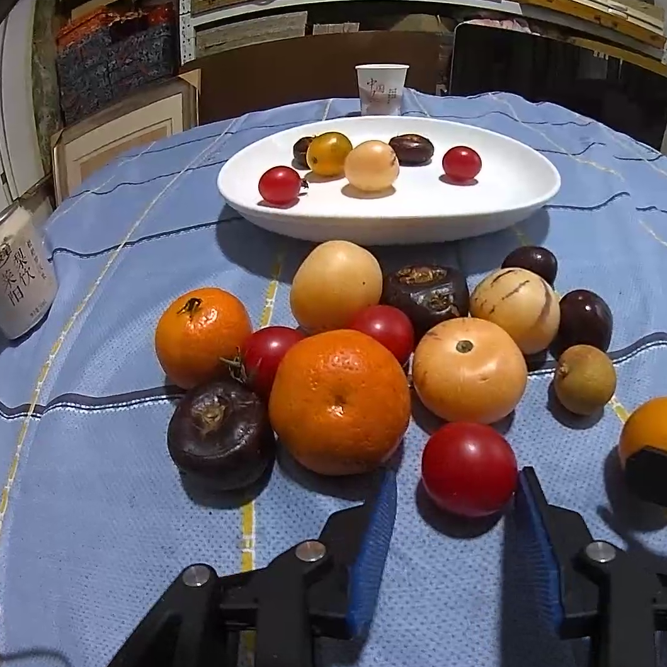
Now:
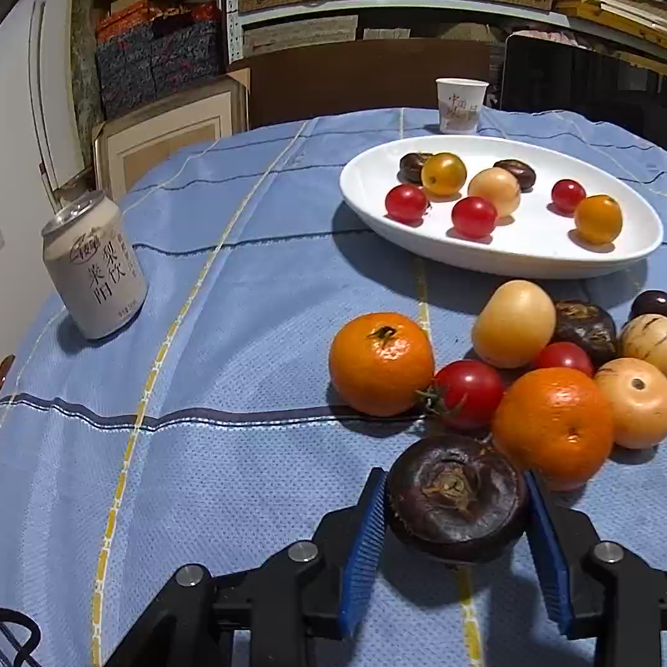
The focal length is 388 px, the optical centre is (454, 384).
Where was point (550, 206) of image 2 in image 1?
[442, 177]
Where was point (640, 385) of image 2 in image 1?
[466, 347]
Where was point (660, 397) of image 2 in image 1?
[492, 361]
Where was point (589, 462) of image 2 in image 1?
[370, 435]
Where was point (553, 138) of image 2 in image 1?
[480, 117]
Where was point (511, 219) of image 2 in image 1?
[392, 190]
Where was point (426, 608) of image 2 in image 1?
hidden
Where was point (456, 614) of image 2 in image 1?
hidden
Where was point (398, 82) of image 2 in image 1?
[346, 76]
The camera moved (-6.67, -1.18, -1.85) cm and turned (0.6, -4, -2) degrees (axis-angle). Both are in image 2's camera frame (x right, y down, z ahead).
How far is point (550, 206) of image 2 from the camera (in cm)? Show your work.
Match in image 1: (442, 177)
Lens distortion: too large to triangulate
Depth by eye: about 30.5 cm
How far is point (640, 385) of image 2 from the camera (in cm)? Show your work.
Match in image 1: (466, 347)
Lens distortion: too large to triangulate
Depth by eye: about 15.7 cm
